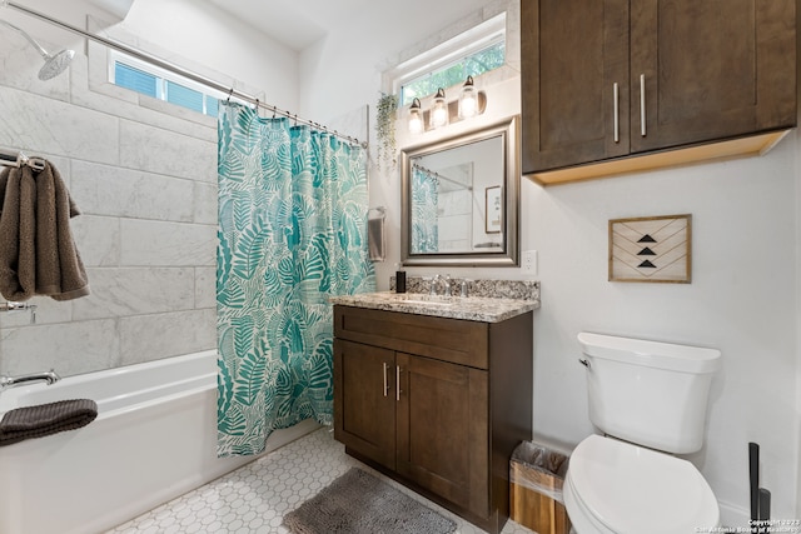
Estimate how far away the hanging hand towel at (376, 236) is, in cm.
224.8
